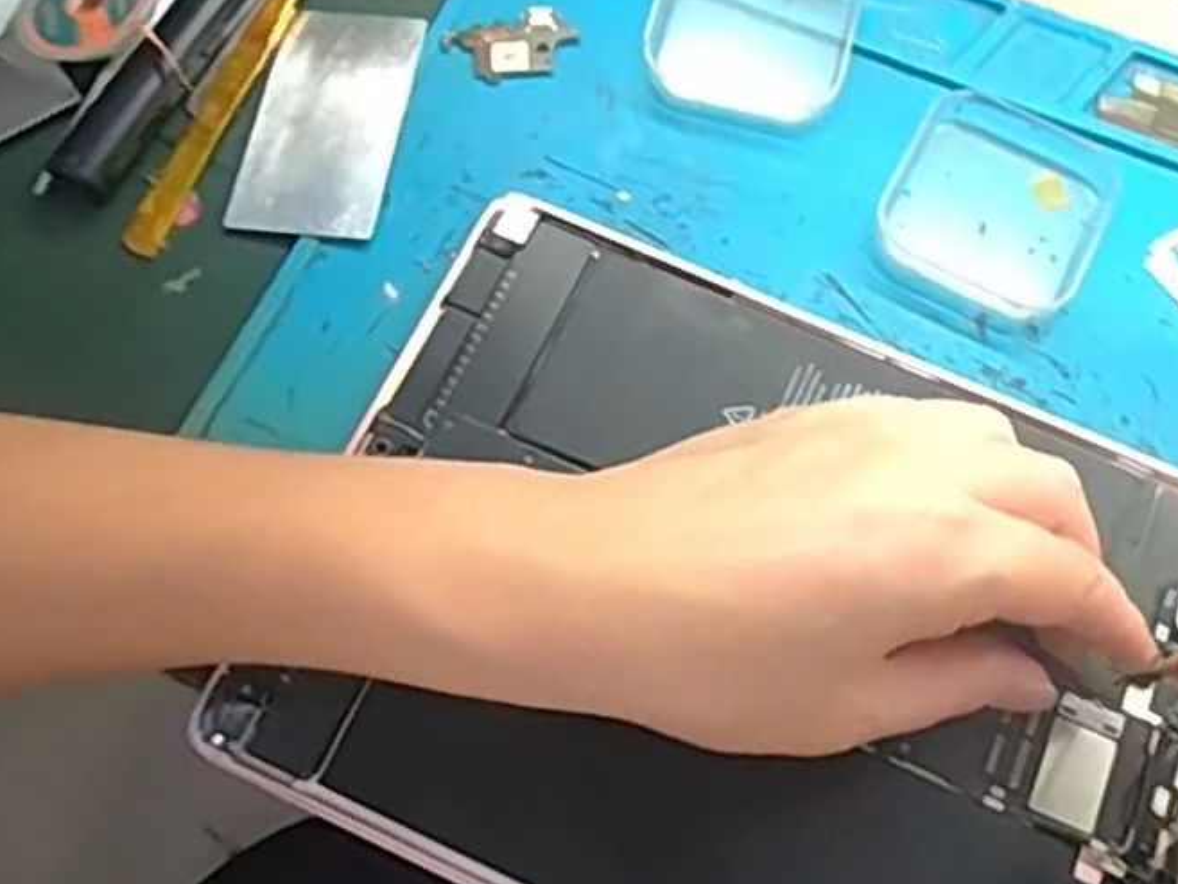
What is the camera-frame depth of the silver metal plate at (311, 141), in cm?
35.2
